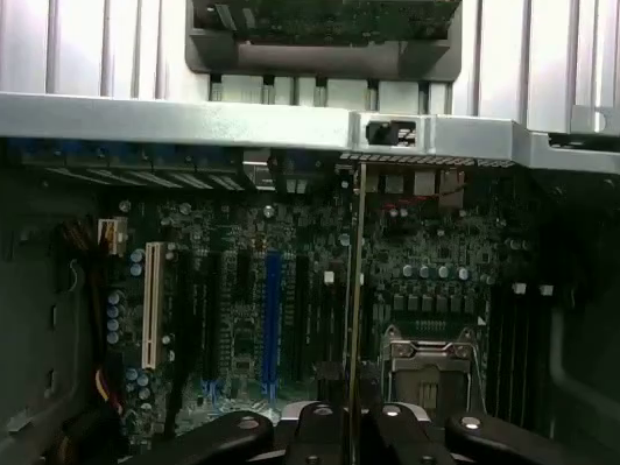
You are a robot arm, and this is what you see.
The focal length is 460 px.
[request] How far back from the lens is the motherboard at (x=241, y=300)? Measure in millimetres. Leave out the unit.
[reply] 330
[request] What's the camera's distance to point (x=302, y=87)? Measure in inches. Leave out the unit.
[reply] 13.8
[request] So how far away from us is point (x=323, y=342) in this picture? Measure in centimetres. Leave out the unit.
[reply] 33.1
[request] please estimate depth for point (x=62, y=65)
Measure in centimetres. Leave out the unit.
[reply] 33.8
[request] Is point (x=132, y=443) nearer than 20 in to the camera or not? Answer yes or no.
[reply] yes
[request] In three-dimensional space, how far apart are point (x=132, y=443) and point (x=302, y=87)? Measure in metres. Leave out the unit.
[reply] 0.288
